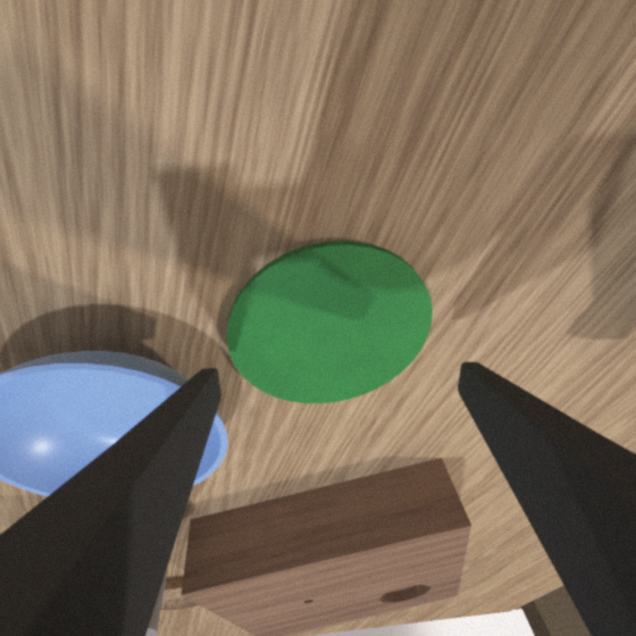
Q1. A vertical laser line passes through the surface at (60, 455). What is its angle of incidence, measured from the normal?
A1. Roughly 50 degrees

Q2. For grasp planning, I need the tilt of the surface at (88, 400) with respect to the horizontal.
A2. Roughly 0 degrees

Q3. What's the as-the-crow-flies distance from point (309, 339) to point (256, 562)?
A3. Roughly 0.173 m

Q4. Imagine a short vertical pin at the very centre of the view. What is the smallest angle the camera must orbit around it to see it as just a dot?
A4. Roughly 40 degrees

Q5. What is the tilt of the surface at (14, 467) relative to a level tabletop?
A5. Roughly 68 degrees

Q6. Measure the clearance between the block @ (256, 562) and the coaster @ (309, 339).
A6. Roughly 0.101 m

